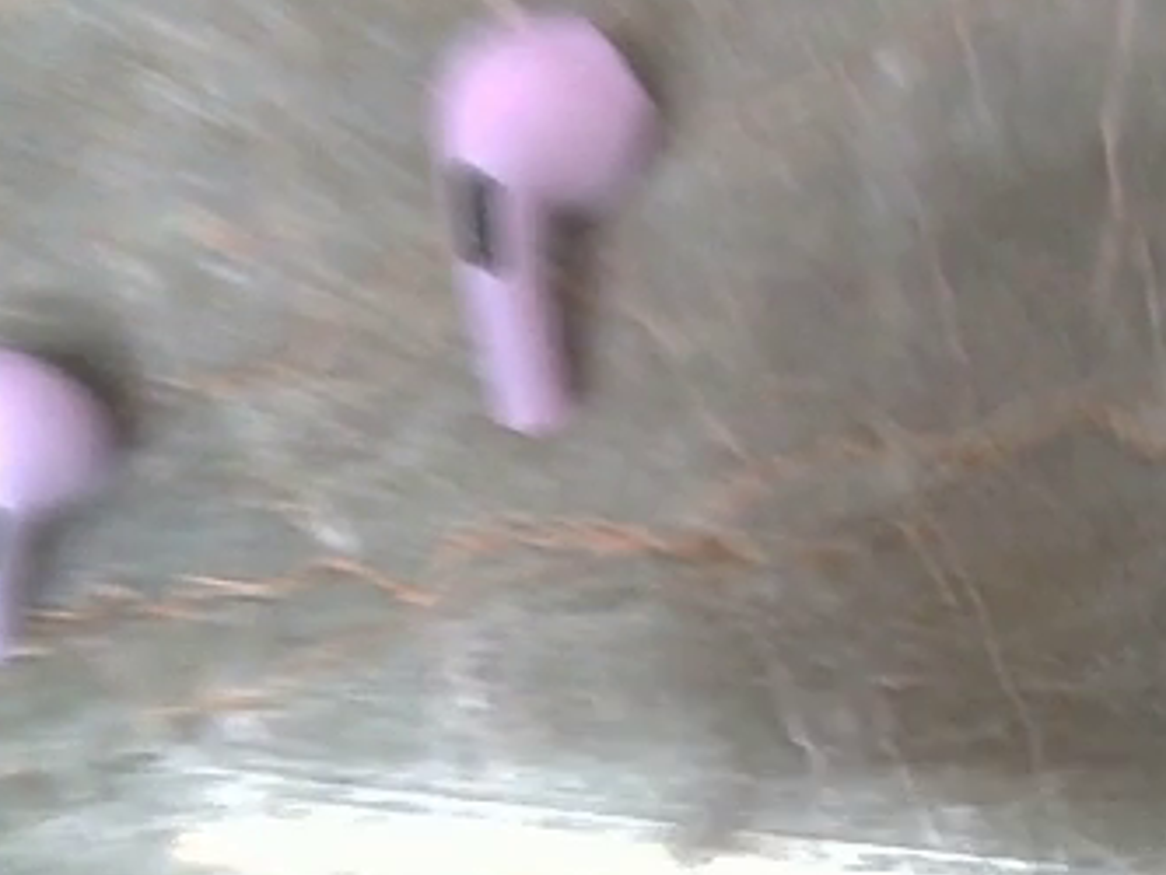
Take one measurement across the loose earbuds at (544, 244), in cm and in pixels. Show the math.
Physical size ≈ 3.4 cm
Endpoints: (544, 15), (544, 432)
Size in pixels = 432 - 15 = 417 px
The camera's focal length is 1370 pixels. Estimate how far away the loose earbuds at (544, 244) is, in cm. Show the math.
Distance from the camera = focal length · physical size / size in pixels = 1370 · 3.4 / 417 = 11.2 cm
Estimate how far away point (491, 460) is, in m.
0.124
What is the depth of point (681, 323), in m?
0.118
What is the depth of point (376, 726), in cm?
13.2
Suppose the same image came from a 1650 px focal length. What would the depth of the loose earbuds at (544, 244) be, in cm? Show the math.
Distance from the camera = focal length · physical size / size in pixels = 1650 · 3.4 / 417 = 13.5 cm
